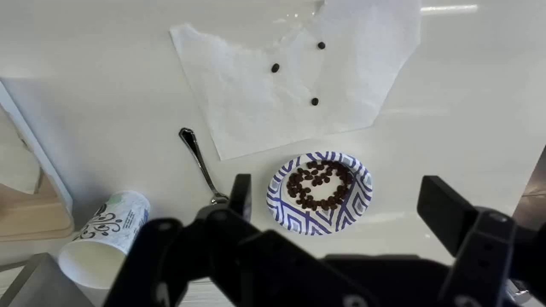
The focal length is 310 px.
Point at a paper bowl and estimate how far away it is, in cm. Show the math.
Position in the image: (304, 221)
Endpoints: (266, 196), (372, 190)
Size in pixels = √((372 - 266)² + (196 - 190)²) = 106 px
Real size ≈ 14.7 cm
Depth = focal length × real size / size in pixels = 310 × 14.7 / 106 = 43.0 cm
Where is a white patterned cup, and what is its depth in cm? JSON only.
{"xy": [91, 256], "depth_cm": 40.2}
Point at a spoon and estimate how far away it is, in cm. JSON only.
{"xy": [186, 134], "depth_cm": 41.6}
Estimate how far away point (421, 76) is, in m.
0.387
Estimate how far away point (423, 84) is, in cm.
39.2
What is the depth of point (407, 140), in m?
0.436
